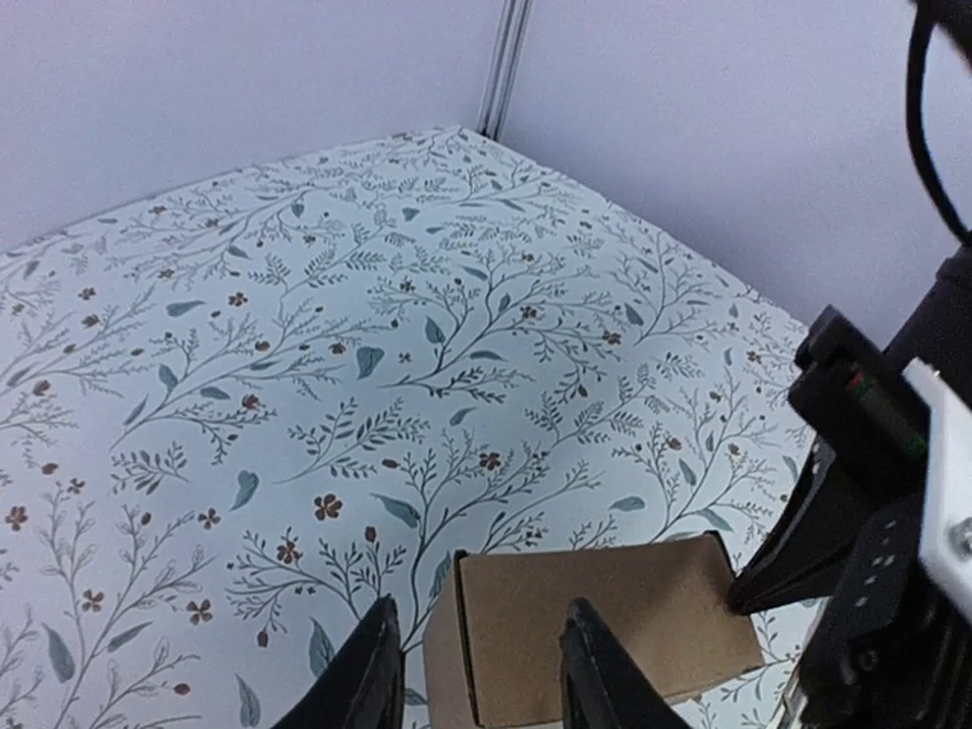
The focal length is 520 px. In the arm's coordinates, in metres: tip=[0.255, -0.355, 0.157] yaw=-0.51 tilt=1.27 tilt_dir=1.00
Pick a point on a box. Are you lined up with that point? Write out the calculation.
Box: at (494, 629)
Spot straight below the gripper: (411, 717)
Gap right in the picture ≈ 0.016 m
Gap up in the picture ≈ 0.017 m
Picture right, in the arm's axes = (cos(yaw), sin(yaw)) = (cos(-0.51), sin(-0.51)) = (0.873, -0.488)
Picture up, in the arm's axes = (-sin(yaw), cos(yaw)) = (0.488, 0.873)
Move = gap right * picture right + gap up * picture up = 0.016 * (0.873, -0.488) + 0.017 * (0.488, 0.873) = (0.022, 0.007) m
New position = tip + move = (0.255, -0.355) + (0.022, 0.007) = (0.277, -0.348) m
Distance to move = sqrt(0.022^2 + 0.007^2) = 0.023 m
Lined up (within 0.02 m)? 0.023 >= 0.02, so no
